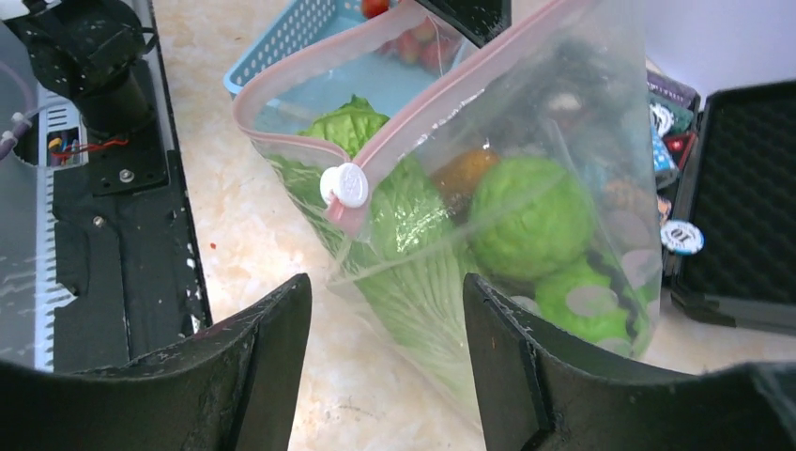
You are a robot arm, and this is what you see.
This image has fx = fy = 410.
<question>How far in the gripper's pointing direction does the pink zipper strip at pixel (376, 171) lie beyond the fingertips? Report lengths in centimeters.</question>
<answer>roughly 3.3 centimeters</answer>
